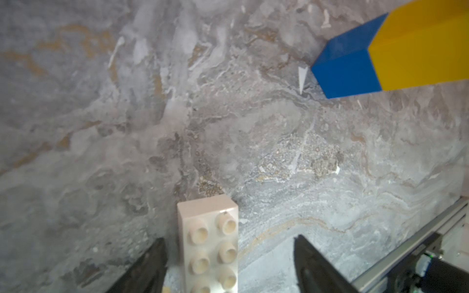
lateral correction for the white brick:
0.012m to the left
